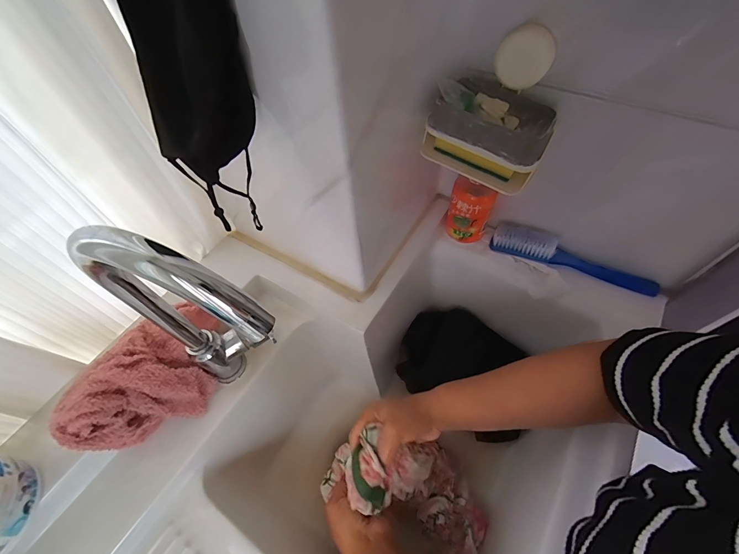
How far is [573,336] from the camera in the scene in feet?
1.69

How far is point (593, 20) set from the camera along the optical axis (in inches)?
11.41

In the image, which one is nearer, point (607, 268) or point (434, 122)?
point (434, 122)

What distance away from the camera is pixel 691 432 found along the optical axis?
24.0 cm

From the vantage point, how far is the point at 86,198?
0.43 metres

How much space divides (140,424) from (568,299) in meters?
0.59

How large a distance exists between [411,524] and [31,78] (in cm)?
69.2

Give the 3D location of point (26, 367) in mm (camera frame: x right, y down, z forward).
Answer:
(-393, 104, 386)

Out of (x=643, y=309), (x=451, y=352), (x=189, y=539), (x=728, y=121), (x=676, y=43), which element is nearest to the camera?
(x=676, y=43)

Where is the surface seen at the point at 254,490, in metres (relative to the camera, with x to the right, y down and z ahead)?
(-0.176, 0.328, 0.515)

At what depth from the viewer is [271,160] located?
376 mm

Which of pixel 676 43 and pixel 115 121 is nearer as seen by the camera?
pixel 676 43

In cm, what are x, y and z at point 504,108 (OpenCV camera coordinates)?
(15.6, -19.4, 38.7)

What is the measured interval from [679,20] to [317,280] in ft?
1.49

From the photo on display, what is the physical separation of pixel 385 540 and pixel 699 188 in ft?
1.76

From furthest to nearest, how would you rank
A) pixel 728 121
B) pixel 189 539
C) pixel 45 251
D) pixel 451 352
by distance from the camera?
pixel 451 352 > pixel 45 251 > pixel 189 539 > pixel 728 121

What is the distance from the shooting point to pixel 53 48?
282mm

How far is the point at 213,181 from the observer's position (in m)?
0.33

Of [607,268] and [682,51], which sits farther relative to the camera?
[607,268]

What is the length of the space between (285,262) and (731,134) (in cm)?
53.7

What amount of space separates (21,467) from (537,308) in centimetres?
67.1

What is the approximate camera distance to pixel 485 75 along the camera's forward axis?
1.307 feet

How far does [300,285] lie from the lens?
501 millimetres
